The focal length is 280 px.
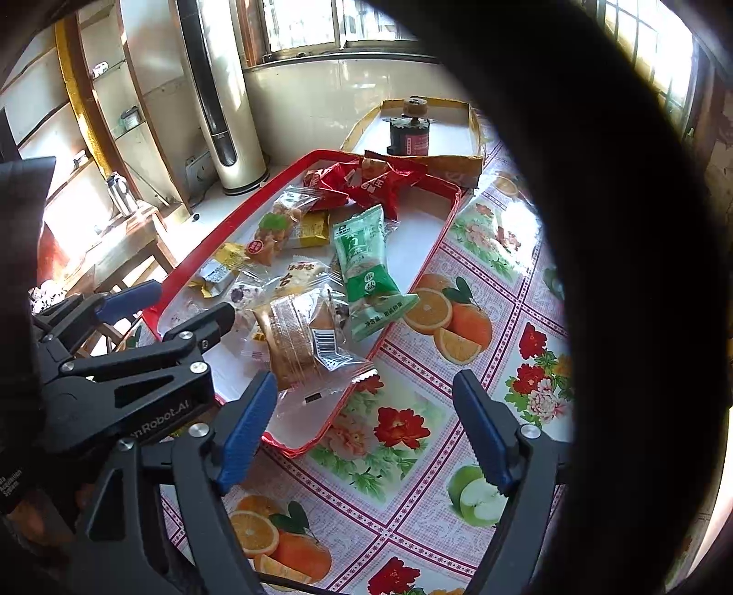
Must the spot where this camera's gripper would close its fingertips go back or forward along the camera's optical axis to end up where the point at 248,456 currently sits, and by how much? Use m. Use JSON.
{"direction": "back", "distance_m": 0.053}

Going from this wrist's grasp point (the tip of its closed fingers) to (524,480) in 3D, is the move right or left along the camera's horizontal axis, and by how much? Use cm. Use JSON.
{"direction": "right", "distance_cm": 4.0}

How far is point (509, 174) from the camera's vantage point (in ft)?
1.17

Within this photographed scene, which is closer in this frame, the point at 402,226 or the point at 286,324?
the point at 286,324

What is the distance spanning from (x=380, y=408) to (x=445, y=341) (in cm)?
7.9

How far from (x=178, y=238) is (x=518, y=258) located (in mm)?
1935

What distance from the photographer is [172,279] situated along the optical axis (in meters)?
0.23

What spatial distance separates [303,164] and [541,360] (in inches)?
13.85

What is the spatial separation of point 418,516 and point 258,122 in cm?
223.9

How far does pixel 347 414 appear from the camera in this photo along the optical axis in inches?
7.78

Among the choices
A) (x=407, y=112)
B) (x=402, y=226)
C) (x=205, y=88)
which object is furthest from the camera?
(x=205, y=88)

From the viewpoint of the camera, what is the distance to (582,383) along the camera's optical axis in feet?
0.68

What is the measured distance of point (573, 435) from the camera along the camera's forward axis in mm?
183

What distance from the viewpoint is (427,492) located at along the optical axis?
0.562ft

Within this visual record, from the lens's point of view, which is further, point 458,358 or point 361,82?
point 361,82

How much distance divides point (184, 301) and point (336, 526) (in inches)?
9.40

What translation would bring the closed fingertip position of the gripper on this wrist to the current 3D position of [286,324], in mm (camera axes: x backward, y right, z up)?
(-35, -48, 23)

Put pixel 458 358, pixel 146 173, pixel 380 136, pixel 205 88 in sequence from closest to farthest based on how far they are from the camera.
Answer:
pixel 458 358 → pixel 380 136 → pixel 205 88 → pixel 146 173

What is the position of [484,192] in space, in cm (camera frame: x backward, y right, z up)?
(-32.3, 15.5, 14.2)

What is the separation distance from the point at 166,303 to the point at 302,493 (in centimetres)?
21.2

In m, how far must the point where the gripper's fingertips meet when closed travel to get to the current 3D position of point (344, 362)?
0.04

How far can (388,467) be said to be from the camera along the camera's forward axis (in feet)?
0.59

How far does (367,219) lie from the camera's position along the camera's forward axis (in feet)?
0.82

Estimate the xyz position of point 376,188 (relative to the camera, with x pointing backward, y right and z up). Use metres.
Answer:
(-0.265, 0.013, 0.113)

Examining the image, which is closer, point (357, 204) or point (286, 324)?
point (286, 324)

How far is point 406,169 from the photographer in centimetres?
28.1

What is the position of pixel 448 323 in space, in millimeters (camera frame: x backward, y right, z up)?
(-237, 74, -19)
